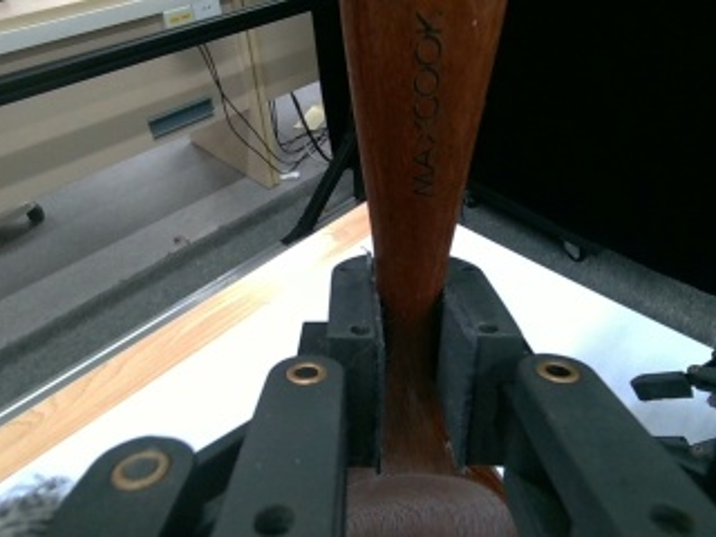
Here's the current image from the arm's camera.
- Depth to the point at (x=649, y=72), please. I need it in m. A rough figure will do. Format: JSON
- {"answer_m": 1.00}
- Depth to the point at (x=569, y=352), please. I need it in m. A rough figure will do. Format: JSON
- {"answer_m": 0.48}
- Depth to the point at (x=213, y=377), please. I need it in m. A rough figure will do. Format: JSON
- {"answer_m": 0.48}
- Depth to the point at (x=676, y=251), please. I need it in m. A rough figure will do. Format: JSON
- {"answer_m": 1.18}
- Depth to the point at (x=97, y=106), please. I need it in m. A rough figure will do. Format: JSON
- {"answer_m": 1.23}
